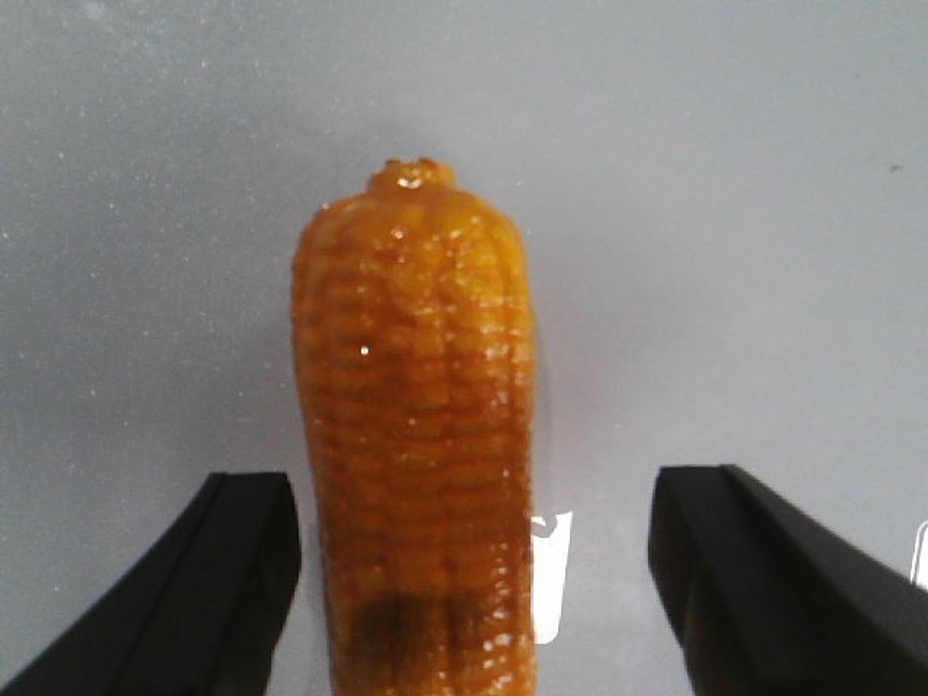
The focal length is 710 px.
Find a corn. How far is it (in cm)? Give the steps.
Location: (413, 326)
Edge pixels: (306, 427), (529, 427)
Size in the image = 529 - 306 = 223 px
Real size ≈ 3.6 cm
Depth = focal length · real size / size in the image = 710 · 3.6 / 223 = 11.5 cm
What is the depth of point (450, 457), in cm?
11.0
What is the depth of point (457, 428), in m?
0.110
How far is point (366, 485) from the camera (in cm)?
11.1
